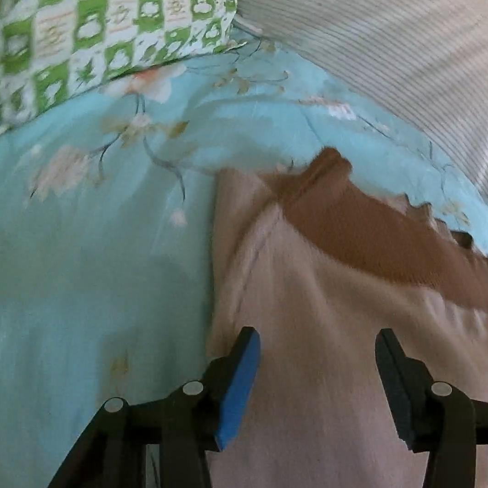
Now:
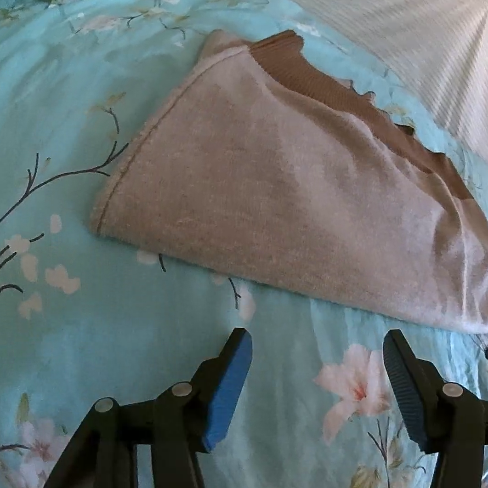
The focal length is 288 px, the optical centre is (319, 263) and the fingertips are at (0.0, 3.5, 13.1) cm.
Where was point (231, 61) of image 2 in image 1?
[267, 256]
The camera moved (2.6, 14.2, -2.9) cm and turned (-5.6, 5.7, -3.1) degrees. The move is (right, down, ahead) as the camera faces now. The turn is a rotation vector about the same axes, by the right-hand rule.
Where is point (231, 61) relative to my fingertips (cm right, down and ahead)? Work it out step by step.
Same point in image 1: (267, 256)
Lens distortion: too large to triangulate
Depth: about 18.2 cm
Right of the camera: about -7.0 cm
Down from the camera: about -16.2 cm
From the fingertips = (right, down, depth) - fingertips = (-7.0, -16.2, 18.2) - (0.0, 3.5, 13.1) = (-7.0, -19.7, 5.1) cm
Between the fingers? no
